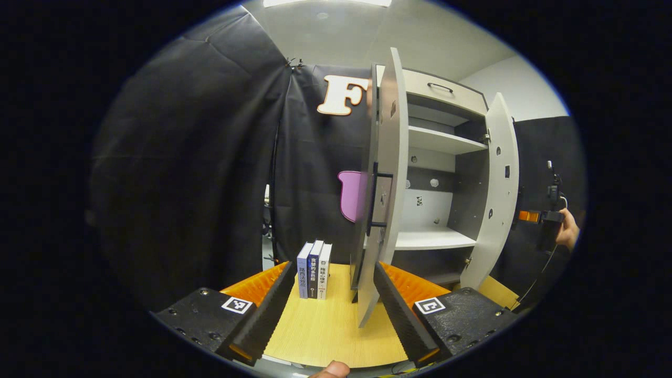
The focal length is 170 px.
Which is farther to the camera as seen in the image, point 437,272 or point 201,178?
point 437,272

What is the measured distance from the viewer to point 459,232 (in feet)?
2.001

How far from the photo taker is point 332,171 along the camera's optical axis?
82.0 cm

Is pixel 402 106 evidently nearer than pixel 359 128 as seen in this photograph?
Yes

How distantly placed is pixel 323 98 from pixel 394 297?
0.931m

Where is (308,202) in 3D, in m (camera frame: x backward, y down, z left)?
(-0.832, 0.064, 0.134)

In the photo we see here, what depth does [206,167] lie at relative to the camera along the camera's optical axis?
412mm

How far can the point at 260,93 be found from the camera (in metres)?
0.544

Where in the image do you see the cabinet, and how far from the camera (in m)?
(436,239), 0.559 m

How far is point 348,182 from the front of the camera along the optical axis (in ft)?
2.672

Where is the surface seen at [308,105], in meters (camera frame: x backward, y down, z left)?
(-0.777, -0.517, 0.142)

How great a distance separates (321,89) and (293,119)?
9.98 inches

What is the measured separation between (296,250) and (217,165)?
0.627m

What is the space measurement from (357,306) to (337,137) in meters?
0.879

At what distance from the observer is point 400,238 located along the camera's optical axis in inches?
23.14

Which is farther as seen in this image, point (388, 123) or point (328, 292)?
point (328, 292)

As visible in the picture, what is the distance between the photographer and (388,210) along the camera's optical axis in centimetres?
27.1

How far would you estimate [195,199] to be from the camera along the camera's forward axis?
15.47 inches
